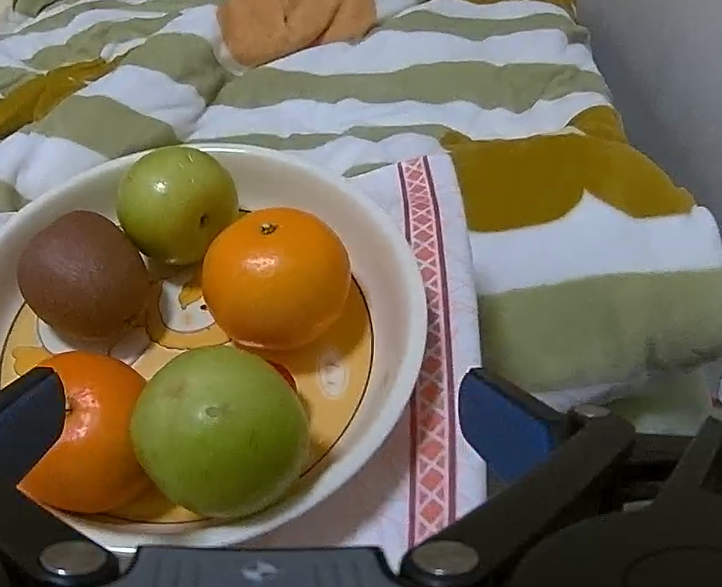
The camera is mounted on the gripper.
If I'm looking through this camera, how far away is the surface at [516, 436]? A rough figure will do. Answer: Roughly 12 centimeters
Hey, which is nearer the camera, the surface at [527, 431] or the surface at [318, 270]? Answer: The surface at [527, 431]
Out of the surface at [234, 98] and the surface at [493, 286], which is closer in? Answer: The surface at [493, 286]
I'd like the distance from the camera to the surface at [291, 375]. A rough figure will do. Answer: Roughly 25 centimeters
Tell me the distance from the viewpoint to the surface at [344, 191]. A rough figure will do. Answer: Roughly 28 centimeters
